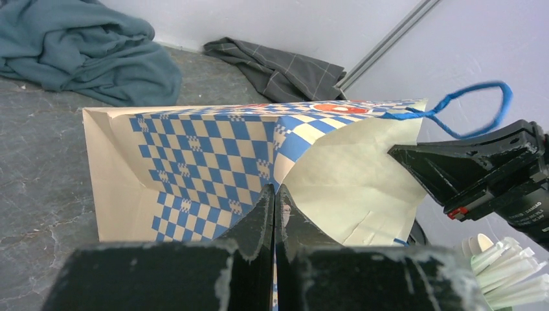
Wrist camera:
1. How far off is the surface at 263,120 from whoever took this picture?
15.8 cm
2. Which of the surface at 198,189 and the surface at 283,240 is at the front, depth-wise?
The surface at 283,240
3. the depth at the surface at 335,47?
80.6 cm
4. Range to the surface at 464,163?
27.2 cm
